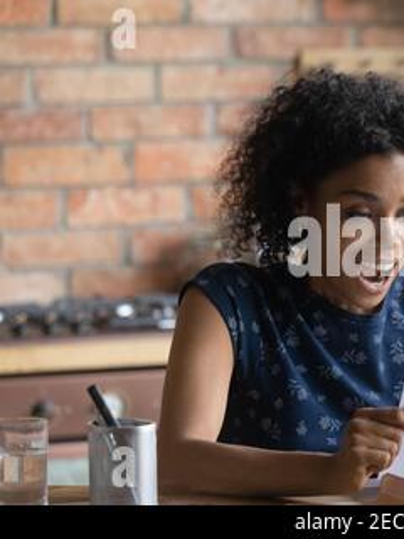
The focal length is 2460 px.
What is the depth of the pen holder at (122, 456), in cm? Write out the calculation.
Edges: (123, 418), (123, 504)
Physical size ≈ 9.6 cm
Size in pixels = 504 - 418 = 86 px
Distance = focal length · physical size / size in pixels = 2460 · 9.6 / 86 = 274.6 cm
